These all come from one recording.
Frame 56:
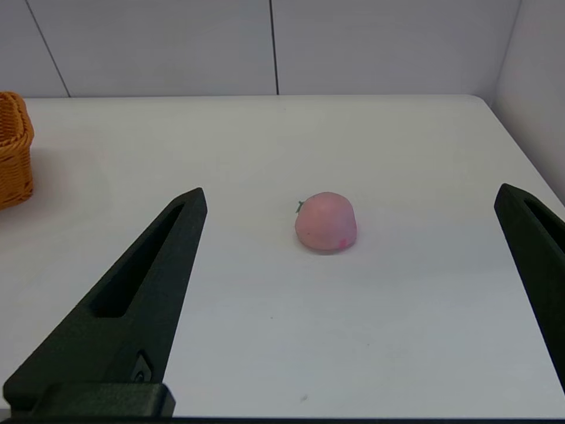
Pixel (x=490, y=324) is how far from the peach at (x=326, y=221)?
6 in
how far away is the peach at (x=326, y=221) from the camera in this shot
13 in
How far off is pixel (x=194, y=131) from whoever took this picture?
23 in
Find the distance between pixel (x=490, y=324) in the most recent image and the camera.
11 in
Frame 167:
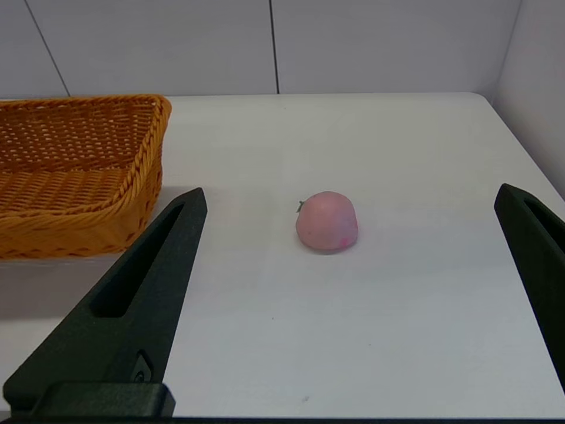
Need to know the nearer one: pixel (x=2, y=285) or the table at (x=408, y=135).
pixel (x=2, y=285)
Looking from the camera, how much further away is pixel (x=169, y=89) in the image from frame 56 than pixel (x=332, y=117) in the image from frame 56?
4 in
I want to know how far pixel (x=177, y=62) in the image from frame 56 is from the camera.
26 in
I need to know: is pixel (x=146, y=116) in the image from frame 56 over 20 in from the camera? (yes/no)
yes
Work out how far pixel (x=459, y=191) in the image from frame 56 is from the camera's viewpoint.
17 in
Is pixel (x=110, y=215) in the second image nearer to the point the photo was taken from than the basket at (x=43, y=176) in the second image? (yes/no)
yes
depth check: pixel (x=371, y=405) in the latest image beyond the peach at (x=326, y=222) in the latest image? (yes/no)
no
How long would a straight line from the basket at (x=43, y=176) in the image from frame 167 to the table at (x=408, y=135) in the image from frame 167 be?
18 in
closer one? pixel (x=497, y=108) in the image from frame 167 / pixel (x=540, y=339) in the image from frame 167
pixel (x=540, y=339) in the image from frame 167
